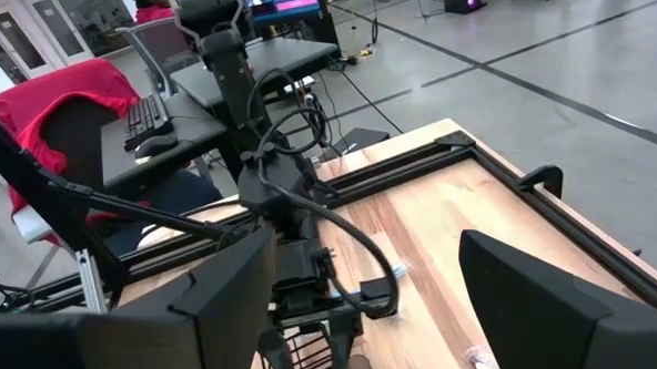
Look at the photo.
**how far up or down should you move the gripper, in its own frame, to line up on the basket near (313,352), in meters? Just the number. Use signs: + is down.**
0.310

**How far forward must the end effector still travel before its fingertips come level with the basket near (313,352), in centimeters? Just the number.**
25.5

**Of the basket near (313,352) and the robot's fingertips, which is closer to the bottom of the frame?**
the basket near (313,352)

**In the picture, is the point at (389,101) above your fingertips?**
yes

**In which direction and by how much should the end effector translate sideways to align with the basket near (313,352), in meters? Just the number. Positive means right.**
-0.037

